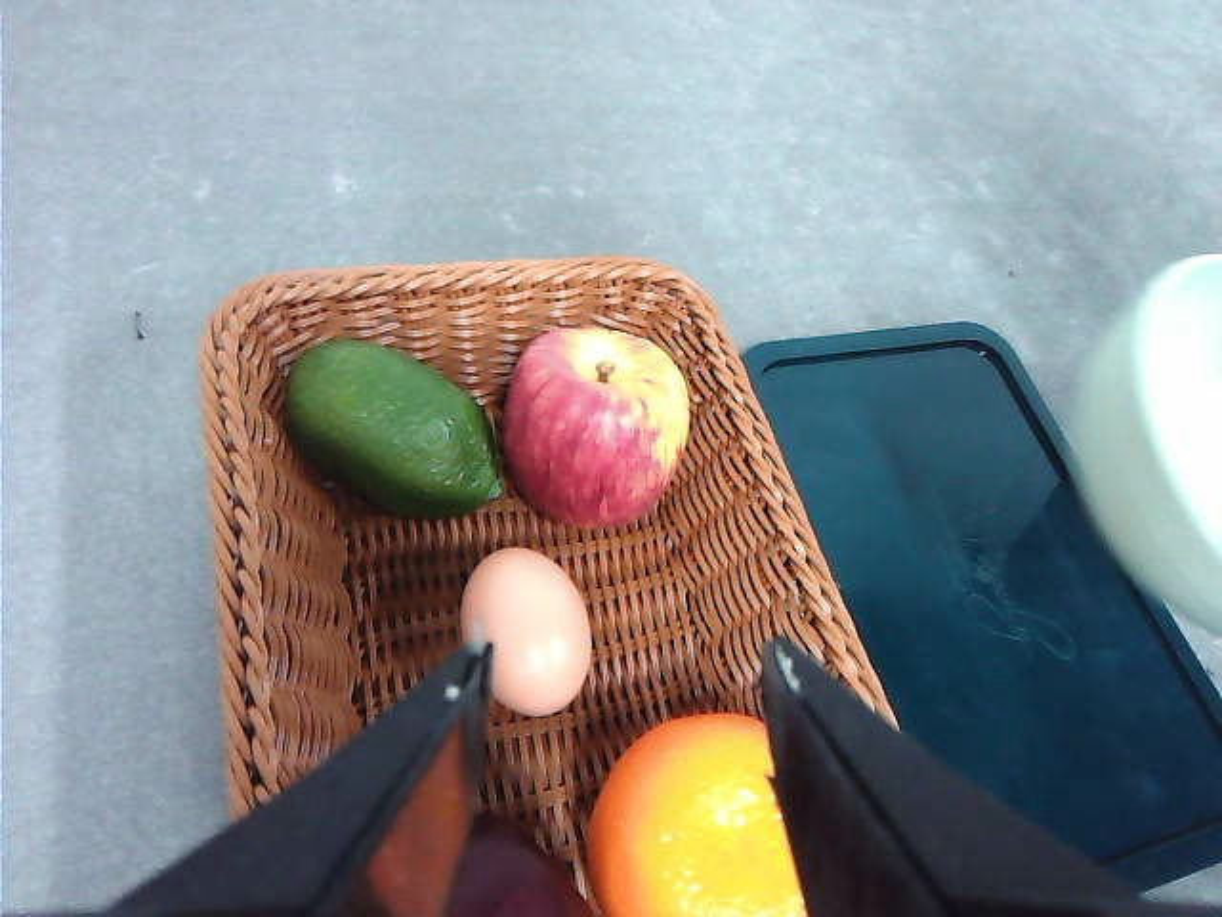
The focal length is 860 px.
[request] After a 90-degree counterclockwise rotation of the image, is the green avocado positioned below or above the apple?
[reply] below
[request] With a dark bar growing down from the image's top, would the orange near column 692, row 824 stay uncovered longer than the egg near column 526, row 631?
[reply] yes
[request] Should a gripper that must stay clear of the apple avoid moving right from the green avocado, as seen by the camera?
[reply] yes
[request] If x were measured rightward from the left edge, which of the tray near column 955, row 572 and the image centre would have the higher x, the object or the centre?
[reply] the object
